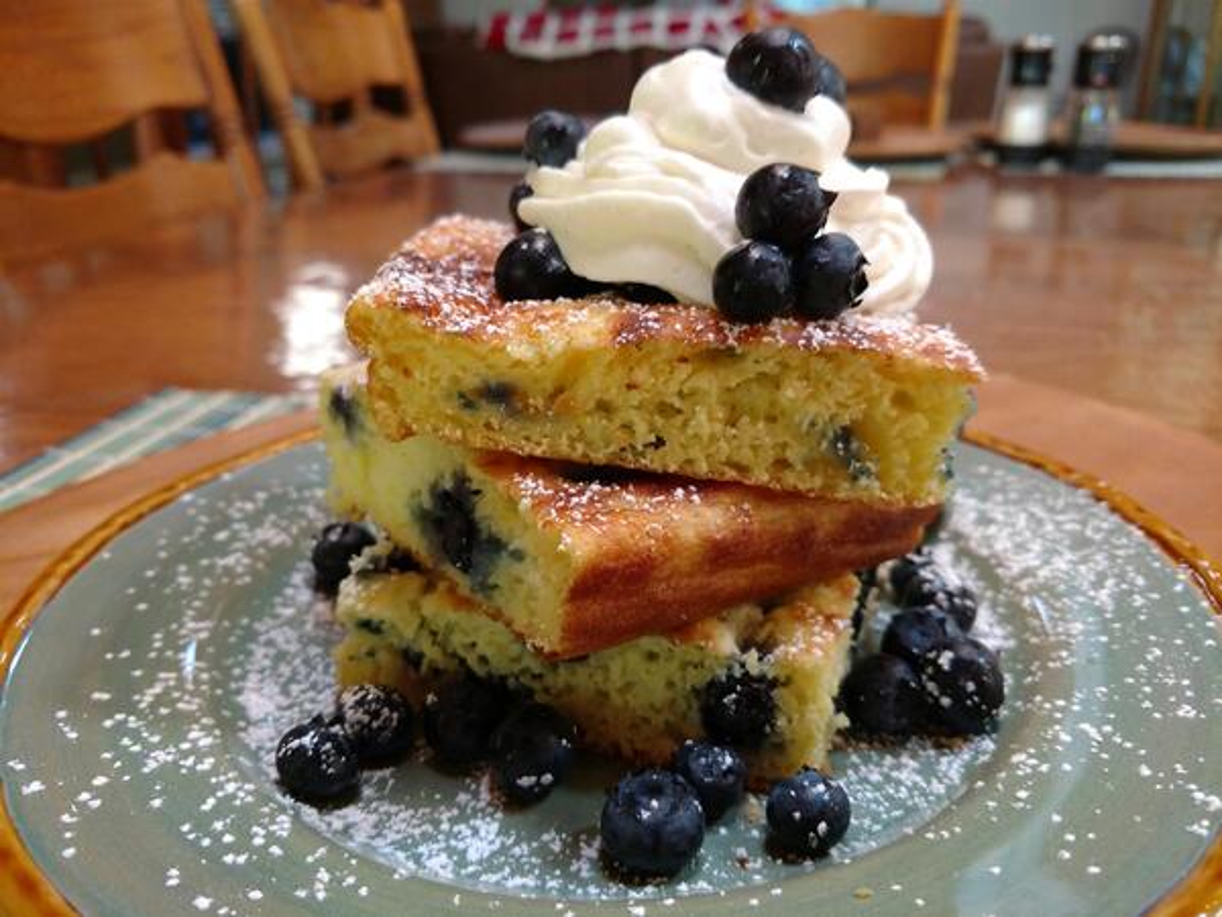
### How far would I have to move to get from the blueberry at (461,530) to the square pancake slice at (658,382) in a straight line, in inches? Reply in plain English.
About 1.6 inches apart.

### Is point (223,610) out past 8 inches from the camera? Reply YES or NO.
YES

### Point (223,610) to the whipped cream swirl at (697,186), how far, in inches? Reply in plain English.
roughly 4.2 inches

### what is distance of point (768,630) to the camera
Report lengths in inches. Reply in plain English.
Around 10.4 inches.

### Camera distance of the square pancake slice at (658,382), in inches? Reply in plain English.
Roughly 10.3 inches.

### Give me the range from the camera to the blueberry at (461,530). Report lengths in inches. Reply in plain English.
Roughly 10.7 inches from the viewpoint.

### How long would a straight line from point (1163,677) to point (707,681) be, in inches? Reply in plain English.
I get 2.7 inches.

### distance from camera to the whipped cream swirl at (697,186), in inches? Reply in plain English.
Approximately 11.0 inches.

